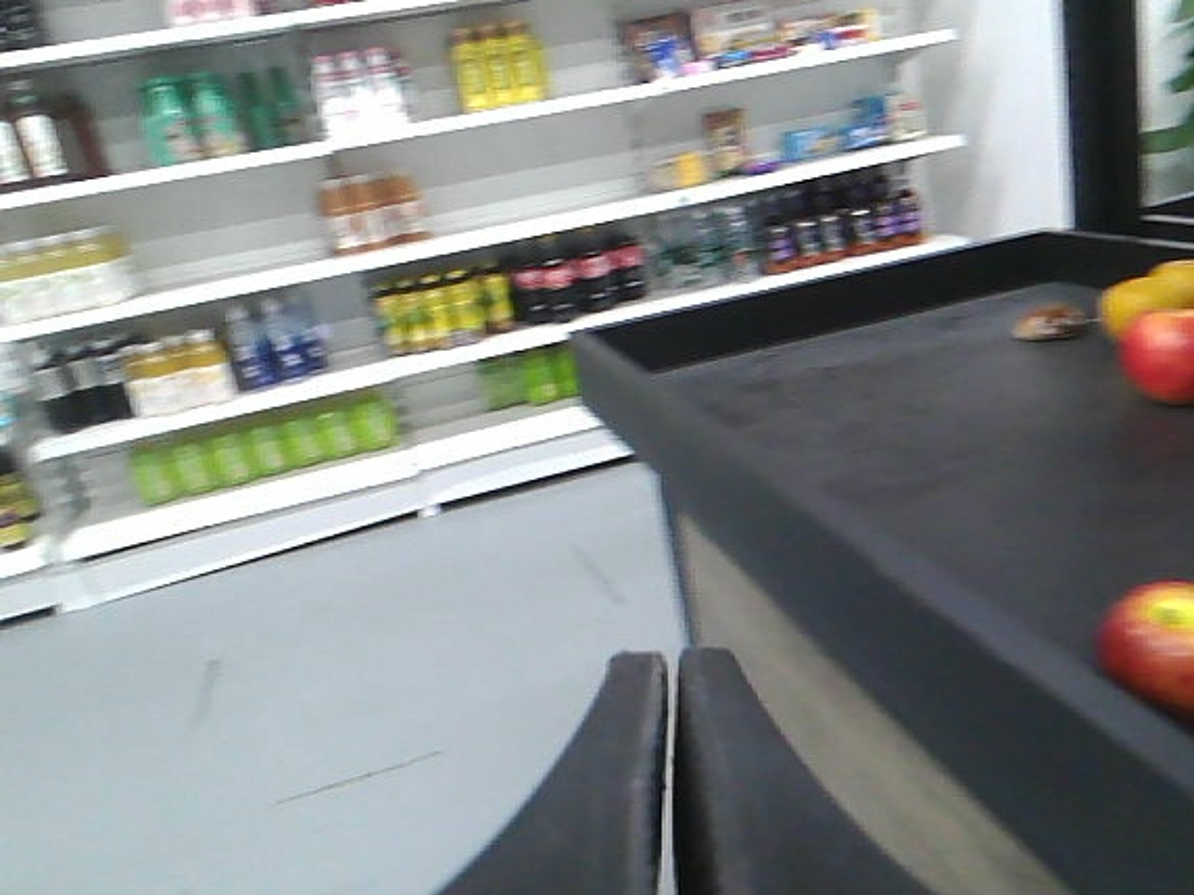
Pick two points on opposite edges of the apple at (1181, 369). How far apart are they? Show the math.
Physical size ≈ 8.6 cm
Opposite edges: (1181, 309), (1181, 403)
Size in the image = 403 − 309 = 94 px
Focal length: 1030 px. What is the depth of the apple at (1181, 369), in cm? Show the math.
Depth = focal length × physical size / size in the image = 1030 × 8.6 / 94 = 94.2 cm
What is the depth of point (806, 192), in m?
3.166
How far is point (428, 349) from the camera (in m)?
2.880
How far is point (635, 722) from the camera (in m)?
0.096
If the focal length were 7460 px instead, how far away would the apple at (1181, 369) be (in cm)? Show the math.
Depth = focal length × physical size / size in the image = 7460 × 8.6 / 94 = 682.5 cm
